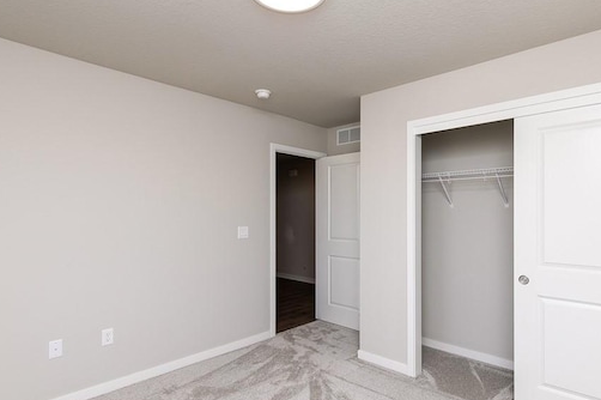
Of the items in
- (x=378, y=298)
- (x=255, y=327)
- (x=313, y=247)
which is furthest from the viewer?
(x=313, y=247)

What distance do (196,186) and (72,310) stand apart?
1.34 meters

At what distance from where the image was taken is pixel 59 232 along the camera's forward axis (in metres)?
2.65

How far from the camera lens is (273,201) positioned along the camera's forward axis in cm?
400

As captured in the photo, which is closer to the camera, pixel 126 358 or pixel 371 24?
pixel 371 24

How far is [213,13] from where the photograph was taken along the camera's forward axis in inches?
80.8

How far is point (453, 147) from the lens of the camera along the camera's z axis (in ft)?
11.2

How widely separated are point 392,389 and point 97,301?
7.52 feet

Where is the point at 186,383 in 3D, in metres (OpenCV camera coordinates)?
(-0.88, 1.44, 2.88)

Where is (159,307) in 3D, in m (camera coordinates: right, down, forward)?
(-1.17, 0.90, 3.13)

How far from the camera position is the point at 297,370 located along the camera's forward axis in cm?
304

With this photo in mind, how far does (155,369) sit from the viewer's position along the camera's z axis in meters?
3.06

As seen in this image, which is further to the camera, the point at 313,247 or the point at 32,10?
the point at 313,247

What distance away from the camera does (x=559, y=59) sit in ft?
7.28

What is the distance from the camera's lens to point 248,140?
12.5 ft

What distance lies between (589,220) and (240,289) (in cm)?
294

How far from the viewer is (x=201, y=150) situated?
345 centimetres

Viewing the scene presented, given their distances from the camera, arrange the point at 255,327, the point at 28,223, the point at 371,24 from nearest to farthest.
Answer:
the point at 371,24
the point at 28,223
the point at 255,327

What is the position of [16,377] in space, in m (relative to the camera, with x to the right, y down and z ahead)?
(-1.81, 1.14, 2.45)

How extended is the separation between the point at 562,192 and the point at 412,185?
40.9 inches

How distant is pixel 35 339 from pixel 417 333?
2.74m

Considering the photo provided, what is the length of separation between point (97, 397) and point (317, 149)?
3.19 meters

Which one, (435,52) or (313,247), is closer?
(435,52)
